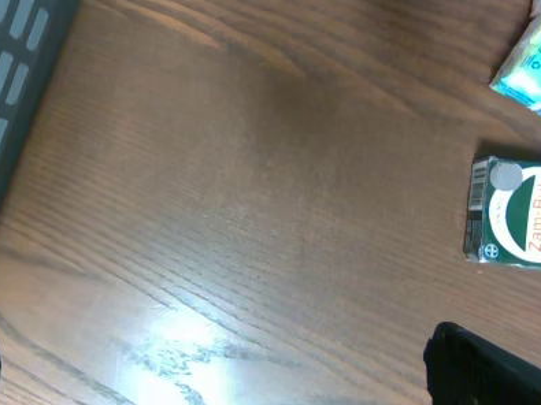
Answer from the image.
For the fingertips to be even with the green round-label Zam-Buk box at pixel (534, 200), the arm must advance 15.9 cm.
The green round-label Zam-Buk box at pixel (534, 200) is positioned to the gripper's right.
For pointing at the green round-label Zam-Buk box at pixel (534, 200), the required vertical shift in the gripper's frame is down.
